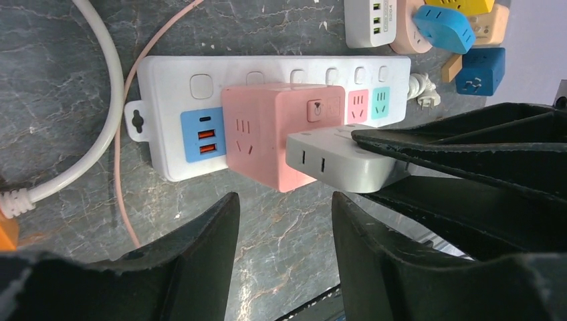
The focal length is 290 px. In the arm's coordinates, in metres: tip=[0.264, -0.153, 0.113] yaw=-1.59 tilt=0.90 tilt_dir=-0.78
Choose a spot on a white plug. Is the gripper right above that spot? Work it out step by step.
White plug: pixel (325, 155)
Spot straight below the gripper: (215, 166)
Gap right in the image ≈ 0.010 m
Gap up in the image ≈ 0.024 m
Image right, in the arm's axes = (cos(yaw), sin(yaw)) = (cos(-1.59), sin(-1.59)) = (-0.019, -1.000)
Image up, in the arm's axes = (-sin(yaw), cos(yaw)) = (1.000, -0.019)
Move = gap right × image right + gap up × image up = 0.010 × (-0.019, -1.000) + 0.024 × (1.000, -0.019) = (0.024, -0.010) m
New position = tip + move = (0.264, -0.153) + (0.024, -0.010) = (0.288, -0.163) m
Length of the move = √(0.024² + (-0.010)²) = 0.026 m
Lined up (within 0.02 m)? 0.026 ≥ 0.02, so no
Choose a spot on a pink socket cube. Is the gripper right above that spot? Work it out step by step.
Pink socket cube: pixel (270, 110)
Spot straight below the gripper: (215, 166)
Gap right in the image ≈ 0.011 m
Gap up in the image ≈ 0.042 m
Image right, in the arm's axes = (cos(yaw), sin(yaw)) = (cos(-1.59), sin(-1.59)) = (-0.019, -1.000)
Image up, in the arm's axes = (-sin(yaw), cos(yaw)) = (1.000, -0.019)
Move = gap right × image right + gap up × image up = 0.011 × (-0.019, -1.000) + 0.042 × (1.000, -0.019) = (0.042, -0.012) m
New position = tip + move = (0.264, -0.153) + (0.042, -0.012) = (0.306, -0.165) m
Length of the move = √(0.042² + (-0.012)²) = 0.044 m
Lined up (within 0.02 m)? 0.044 ≥ 0.02, so no
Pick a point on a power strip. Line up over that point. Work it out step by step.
Power strip: pixel (371, 18)
Spot straight below the gripper: (215, 166)
Gap right in the image ≈ 0.174 m
Gap up in the image ≈ 0.115 m
Image right, in the arm's axes = (cos(yaw), sin(yaw)) = (cos(-1.59), sin(-1.59)) = (-0.019, -1.000)
Image up, in the arm's axes = (-sin(yaw), cos(yaw)) = (1.000, -0.019)
Move = gap right × image right + gap up × image up = 0.174 × (-0.019, -1.000) + 0.115 × (1.000, -0.019) = (0.112, -0.176) m
New position = tip + move = (0.264, -0.153) + (0.112, -0.176) = (0.376, -0.329) m
Length of the move = √(0.112² + (-0.176)²) = 0.209 m
Lined up before the move (within 0.02 m)? 0.209 ≥ 0.02, so no
